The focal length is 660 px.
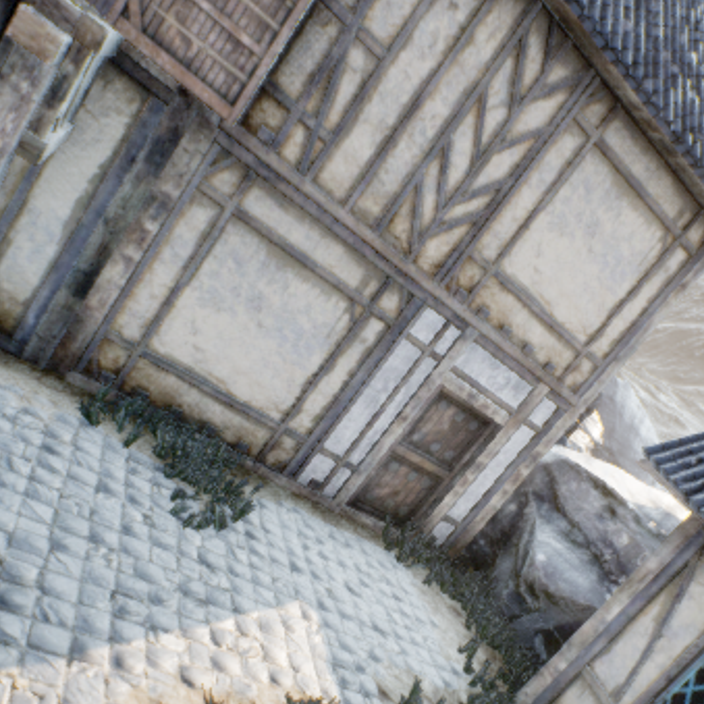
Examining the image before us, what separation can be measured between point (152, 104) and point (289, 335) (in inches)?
97.3

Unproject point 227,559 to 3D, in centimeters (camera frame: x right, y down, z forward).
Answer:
(-115, 195, 607)

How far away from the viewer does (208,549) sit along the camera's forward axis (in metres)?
6.05

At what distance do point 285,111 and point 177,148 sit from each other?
1.07 m

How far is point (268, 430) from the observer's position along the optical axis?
8.04 metres

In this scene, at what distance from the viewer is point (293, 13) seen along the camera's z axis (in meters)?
6.30

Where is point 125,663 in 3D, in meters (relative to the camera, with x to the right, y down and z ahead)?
(-1.49, 2.06, 4.25)

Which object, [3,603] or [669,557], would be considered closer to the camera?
[3,603]

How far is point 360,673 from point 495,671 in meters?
2.49

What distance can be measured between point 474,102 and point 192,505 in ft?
16.3

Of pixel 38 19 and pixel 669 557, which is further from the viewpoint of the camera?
pixel 669 557

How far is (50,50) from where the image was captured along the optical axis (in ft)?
14.6

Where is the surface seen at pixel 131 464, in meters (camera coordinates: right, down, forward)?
(-2.10, 1.13, 6.60)

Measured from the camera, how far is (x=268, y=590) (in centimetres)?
602

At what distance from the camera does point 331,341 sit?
782cm

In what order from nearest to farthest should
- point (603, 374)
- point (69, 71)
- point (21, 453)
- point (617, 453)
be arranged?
1. point (69, 71)
2. point (21, 453)
3. point (603, 374)
4. point (617, 453)

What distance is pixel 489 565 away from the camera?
986 cm

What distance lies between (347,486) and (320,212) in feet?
11.0

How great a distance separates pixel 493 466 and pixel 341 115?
4.72 metres

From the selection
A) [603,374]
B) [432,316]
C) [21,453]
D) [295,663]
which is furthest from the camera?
[603,374]

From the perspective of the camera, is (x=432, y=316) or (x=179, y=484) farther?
(x=432, y=316)

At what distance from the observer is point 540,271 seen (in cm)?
808

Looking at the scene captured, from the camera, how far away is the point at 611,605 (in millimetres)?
6279
